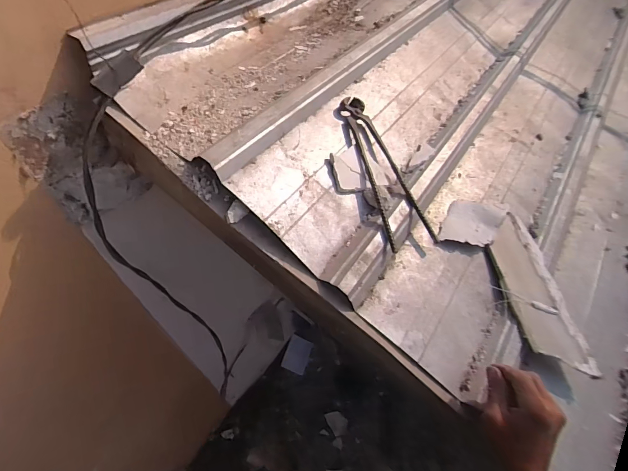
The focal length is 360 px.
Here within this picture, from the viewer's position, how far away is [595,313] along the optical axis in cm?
64.6

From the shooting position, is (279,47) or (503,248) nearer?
(503,248)

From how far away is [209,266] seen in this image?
70.17 inches

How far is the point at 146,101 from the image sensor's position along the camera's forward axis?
0.562 metres

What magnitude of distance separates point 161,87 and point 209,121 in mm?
96

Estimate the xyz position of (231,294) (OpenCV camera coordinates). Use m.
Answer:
(-0.418, 0.299, 1.819)

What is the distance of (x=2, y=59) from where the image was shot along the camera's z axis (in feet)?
1.481

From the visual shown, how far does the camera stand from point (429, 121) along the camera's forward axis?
0.745m

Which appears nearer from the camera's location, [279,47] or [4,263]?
[4,263]

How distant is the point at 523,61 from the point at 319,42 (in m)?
0.550

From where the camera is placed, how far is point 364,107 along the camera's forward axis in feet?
2.204

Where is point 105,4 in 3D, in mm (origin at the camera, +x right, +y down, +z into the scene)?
(-298, -330, 514)

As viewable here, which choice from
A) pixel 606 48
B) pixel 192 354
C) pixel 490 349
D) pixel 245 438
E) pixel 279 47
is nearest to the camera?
pixel 490 349

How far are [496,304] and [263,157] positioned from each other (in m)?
0.447

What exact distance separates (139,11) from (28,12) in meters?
0.156

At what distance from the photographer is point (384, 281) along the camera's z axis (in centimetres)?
55.9

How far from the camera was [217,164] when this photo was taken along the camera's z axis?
1.647 ft

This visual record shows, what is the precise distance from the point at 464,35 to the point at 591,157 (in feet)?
1.386

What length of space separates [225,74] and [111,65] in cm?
18.9

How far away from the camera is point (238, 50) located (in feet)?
2.209

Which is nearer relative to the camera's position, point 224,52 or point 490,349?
point 490,349

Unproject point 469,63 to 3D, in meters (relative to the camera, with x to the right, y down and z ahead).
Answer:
(0.378, -0.419, 0.875)

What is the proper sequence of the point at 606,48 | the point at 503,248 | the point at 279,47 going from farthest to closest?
the point at 606,48 → the point at 279,47 → the point at 503,248
